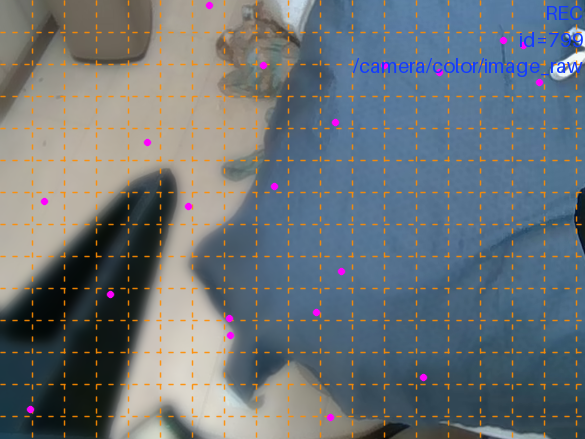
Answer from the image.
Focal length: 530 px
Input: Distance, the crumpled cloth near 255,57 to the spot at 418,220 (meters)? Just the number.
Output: 0.710
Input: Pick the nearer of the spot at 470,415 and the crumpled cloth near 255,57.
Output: spot at 470,415
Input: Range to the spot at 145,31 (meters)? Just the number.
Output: 1.065
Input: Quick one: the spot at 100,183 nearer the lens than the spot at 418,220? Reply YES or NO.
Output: NO
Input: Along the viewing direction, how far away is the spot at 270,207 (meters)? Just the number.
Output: 0.415
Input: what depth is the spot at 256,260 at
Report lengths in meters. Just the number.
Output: 0.418
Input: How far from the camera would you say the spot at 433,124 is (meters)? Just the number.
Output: 0.425
